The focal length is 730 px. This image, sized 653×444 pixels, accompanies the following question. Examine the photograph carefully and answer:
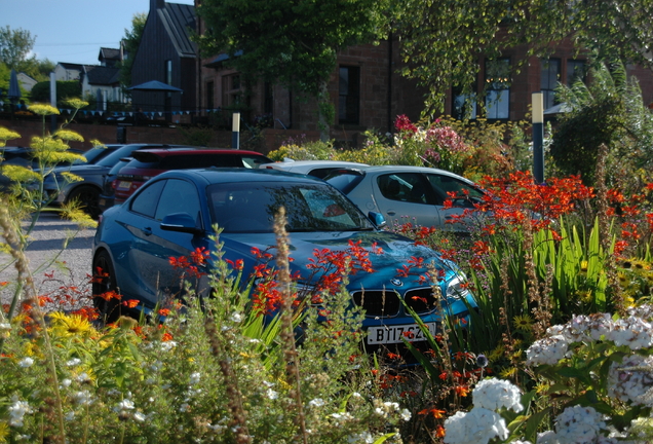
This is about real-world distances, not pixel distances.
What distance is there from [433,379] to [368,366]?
0.35 meters

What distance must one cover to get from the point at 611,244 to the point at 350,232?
2.23 m

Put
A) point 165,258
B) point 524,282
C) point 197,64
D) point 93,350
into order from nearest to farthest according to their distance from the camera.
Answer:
point 93,350 → point 524,282 → point 165,258 → point 197,64

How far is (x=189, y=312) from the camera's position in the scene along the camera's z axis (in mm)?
2785

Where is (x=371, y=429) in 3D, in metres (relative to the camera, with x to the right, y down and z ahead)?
(0.19, 0.89, 3.12)

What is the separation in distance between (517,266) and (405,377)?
3.31 feet

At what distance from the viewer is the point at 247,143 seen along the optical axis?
2786 cm

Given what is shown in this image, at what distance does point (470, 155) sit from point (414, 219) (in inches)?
221

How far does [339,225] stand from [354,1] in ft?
67.9

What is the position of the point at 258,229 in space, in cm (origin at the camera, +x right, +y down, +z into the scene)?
(-55, 6, 586)

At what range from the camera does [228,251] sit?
5395 millimetres

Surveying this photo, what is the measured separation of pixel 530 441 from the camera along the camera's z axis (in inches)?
90.5

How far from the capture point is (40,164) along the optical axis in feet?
11.9

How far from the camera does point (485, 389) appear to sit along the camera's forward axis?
7.04ft

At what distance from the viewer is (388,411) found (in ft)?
8.28

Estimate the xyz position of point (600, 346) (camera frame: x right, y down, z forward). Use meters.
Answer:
(0.88, 0.40, 2.33)

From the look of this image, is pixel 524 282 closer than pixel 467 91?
Yes

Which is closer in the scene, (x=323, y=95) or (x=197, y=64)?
(x=323, y=95)

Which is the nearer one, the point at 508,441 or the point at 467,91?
the point at 508,441

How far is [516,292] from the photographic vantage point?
13.9 feet

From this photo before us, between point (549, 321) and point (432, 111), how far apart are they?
10.4 meters

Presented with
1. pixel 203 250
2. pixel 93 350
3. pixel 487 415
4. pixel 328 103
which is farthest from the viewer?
pixel 328 103

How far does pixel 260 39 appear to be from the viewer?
25938 mm
